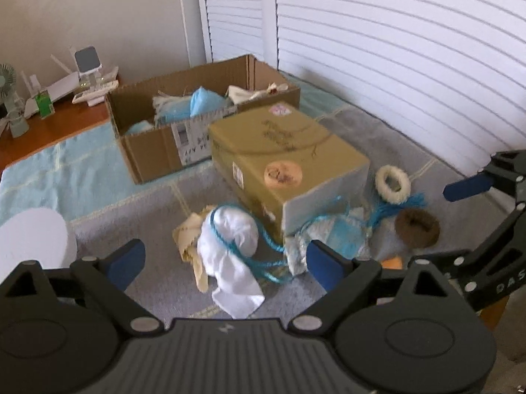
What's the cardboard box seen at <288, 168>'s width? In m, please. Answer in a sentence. To fit around the cardboard box seen at <288, 168>, the fingers should spread 0.106 m.
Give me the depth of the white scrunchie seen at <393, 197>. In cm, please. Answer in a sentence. Looking through the camera, the white scrunchie seen at <393, 197> is about 23.8 cm away.
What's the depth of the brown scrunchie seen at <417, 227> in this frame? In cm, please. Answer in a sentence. Measured from the camera, the brown scrunchie seen at <417, 227> is 20.7 cm away.
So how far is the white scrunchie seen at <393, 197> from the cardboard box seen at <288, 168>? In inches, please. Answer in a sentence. The cardboard box seen at <288, 168> lies at a distance from the white scrunchie seen at <393, 197> of about 4.9 in.
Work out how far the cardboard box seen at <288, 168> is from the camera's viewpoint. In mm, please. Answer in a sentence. From the viewpoint of this photo, the cardboard box seen at <288, 168> is 212 mm away.
